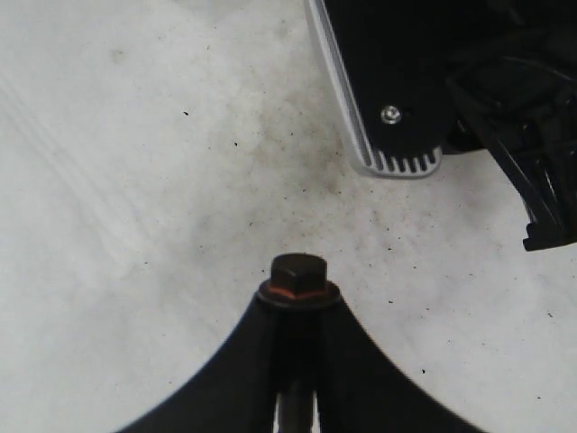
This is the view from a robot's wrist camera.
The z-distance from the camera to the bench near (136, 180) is 24.8cm.
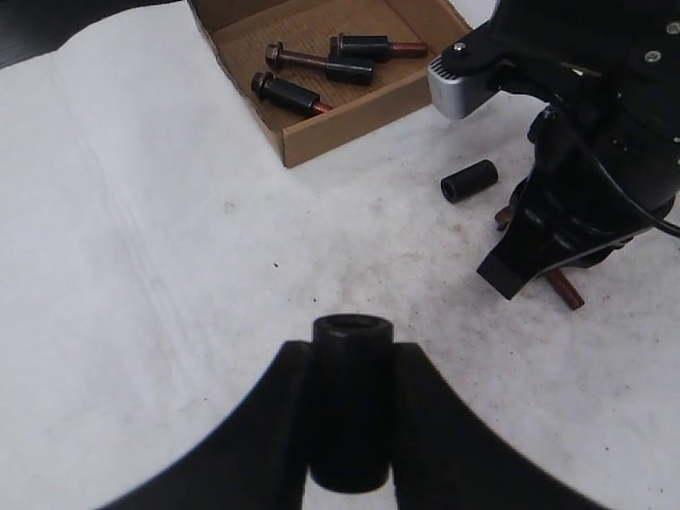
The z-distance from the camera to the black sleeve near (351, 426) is 10.3cm.
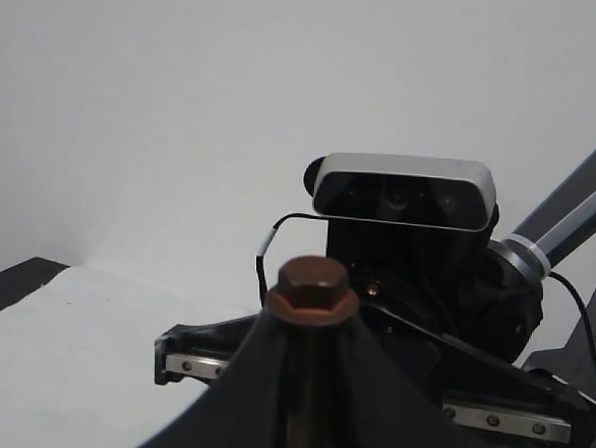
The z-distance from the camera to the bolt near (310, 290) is 9.6cm.
